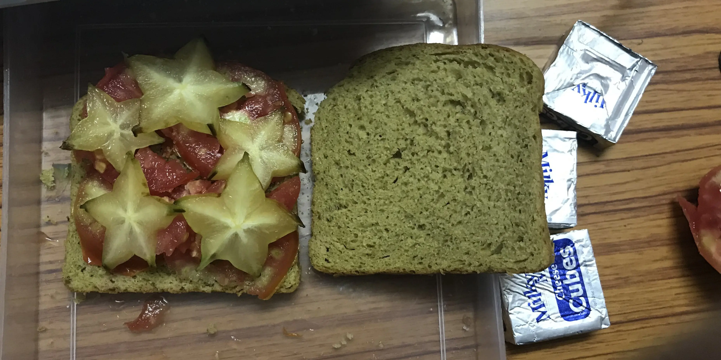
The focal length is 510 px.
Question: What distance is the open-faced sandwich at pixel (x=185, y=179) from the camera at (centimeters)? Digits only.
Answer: 23.0

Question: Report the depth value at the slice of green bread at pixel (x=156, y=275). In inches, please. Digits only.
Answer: 9.2

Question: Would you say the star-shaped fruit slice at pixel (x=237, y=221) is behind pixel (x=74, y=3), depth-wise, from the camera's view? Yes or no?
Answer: No.

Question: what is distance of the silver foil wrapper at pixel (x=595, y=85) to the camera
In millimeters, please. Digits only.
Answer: 241

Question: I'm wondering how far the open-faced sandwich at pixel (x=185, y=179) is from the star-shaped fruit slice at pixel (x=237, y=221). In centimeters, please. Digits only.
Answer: 3.4

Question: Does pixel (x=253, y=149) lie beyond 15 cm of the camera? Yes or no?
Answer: Yes.

